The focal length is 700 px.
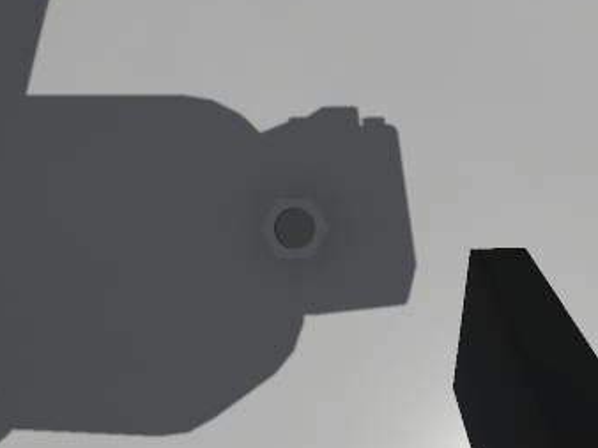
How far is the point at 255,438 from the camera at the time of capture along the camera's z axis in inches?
6.19

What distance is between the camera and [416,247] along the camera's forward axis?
0.156m

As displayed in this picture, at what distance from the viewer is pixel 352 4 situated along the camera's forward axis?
0.157 metres

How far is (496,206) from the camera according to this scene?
155 mm

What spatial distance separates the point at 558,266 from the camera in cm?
15.4

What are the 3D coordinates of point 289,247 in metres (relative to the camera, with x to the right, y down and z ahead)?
(-0.002, 0.005, 0.156)

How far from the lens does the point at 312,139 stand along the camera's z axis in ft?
0.515

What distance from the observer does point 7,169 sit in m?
0.161

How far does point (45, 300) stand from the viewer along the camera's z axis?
160 mm

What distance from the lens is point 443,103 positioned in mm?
156
